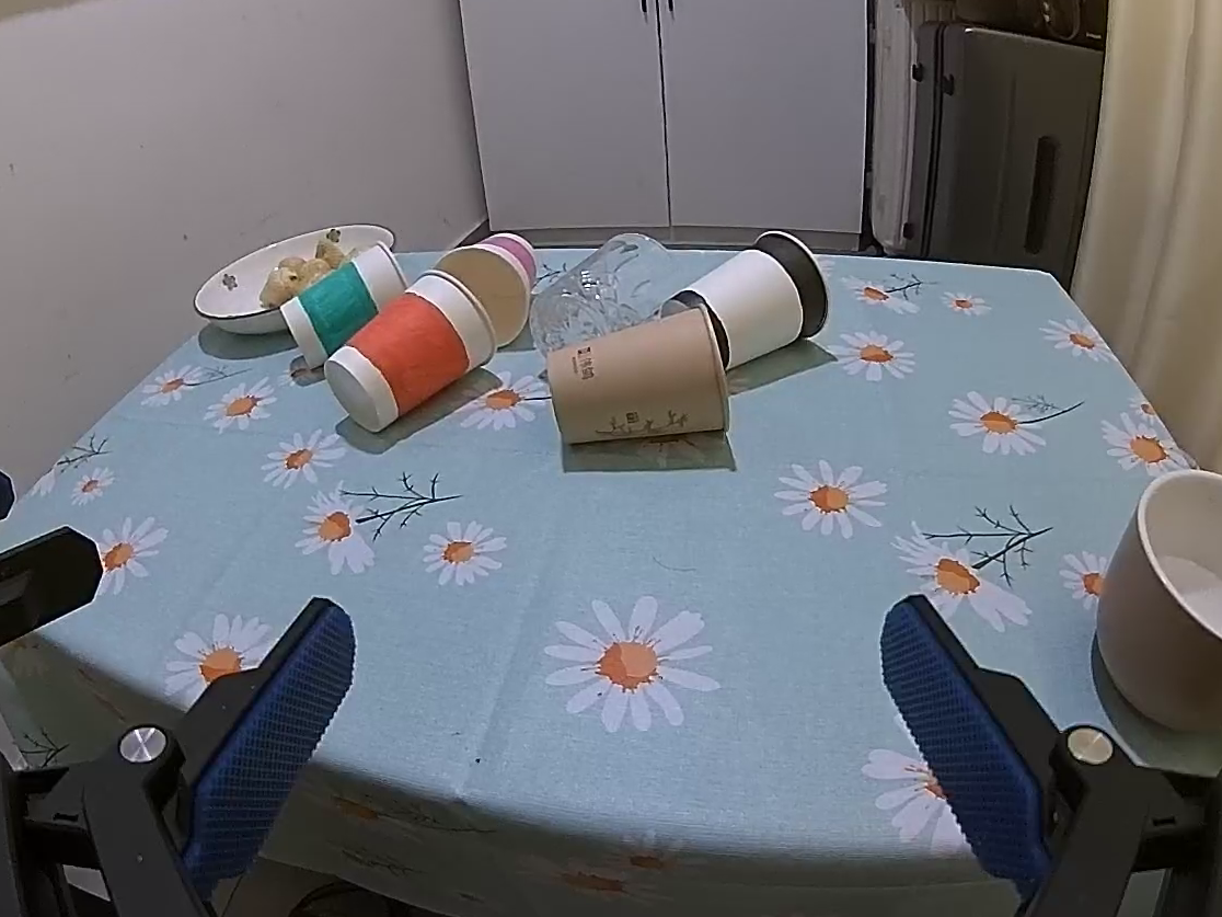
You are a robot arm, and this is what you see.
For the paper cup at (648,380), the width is 6 cm.
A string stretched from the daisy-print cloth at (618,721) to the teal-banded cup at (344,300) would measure 35 cm.
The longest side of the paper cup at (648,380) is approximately 9 cm.
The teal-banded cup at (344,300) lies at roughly 45 cm from the camera.
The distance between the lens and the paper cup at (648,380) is 34 cm.
